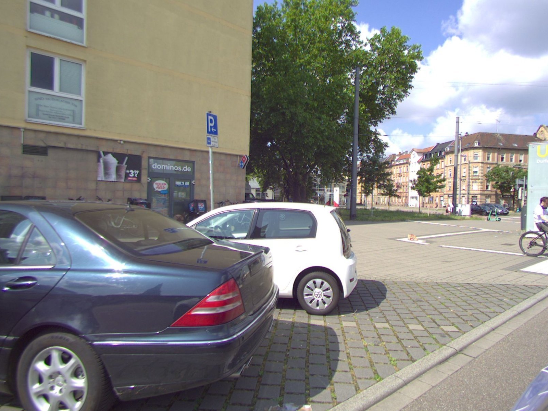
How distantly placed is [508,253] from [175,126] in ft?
40.7

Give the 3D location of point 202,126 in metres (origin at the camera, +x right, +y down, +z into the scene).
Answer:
(-3.00, -3.21, 14.42)

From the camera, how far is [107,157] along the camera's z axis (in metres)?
12.2

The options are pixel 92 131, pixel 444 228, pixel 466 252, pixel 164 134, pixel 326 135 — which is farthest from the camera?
pixel 326 135

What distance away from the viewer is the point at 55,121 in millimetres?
11263

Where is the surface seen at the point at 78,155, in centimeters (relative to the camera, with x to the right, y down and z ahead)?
(-665, -164, 1165)

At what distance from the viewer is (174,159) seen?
13.9 metres

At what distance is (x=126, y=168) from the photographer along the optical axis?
1263 centimetres

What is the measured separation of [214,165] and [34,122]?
21.3 feet

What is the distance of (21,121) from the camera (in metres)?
10.6

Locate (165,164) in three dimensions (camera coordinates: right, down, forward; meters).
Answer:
(-4.31, -1.57, 13.65)

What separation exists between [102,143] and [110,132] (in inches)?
18.8

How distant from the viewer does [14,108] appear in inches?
413

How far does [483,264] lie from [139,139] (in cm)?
1181

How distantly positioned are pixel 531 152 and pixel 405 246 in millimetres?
8687

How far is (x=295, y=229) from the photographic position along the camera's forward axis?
607cm

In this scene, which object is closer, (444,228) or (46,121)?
(46,121)

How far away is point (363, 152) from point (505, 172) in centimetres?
5482

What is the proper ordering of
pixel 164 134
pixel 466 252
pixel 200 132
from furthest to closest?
pixel 200 132, pixel 164 134, pixel 466 252

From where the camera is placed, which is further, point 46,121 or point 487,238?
point 487,238

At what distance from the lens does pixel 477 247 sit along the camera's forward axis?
1153 centimetres

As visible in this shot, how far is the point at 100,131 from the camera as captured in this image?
39.3ft
